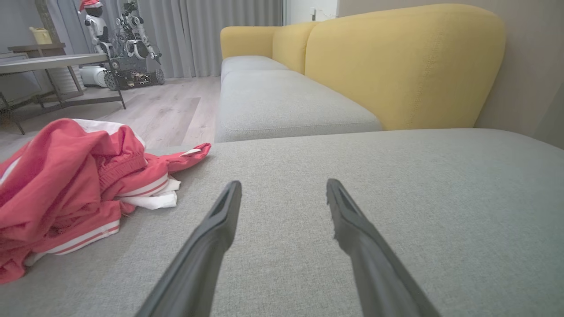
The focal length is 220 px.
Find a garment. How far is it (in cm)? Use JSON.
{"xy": [75, 185], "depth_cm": 21.3}
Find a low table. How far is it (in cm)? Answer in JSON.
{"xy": [53, 62], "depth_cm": 137.6}
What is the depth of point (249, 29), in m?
2.587
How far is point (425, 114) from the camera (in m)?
0.679
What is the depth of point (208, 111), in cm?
191.2
